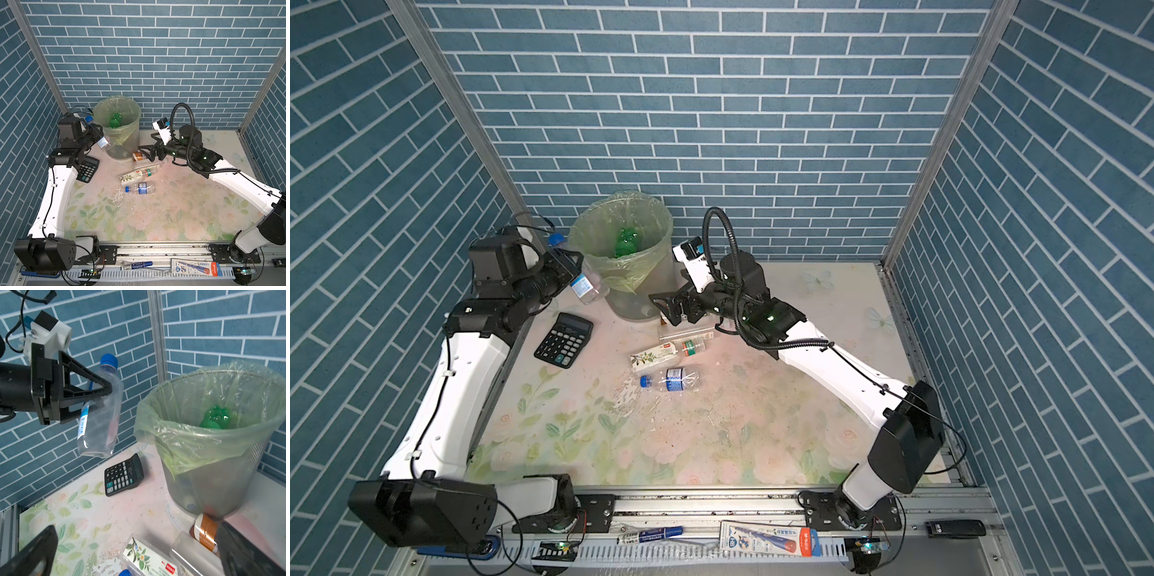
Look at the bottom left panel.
Relative to the gripper, how far over to the left or right is the bin at x=211, y=483 (centimeters)? Positive means right. Answer: +16
How far ahead of the fingertips, along the approach axis, is the bin at x=211, y=483 (centimeters)? Answer: 19
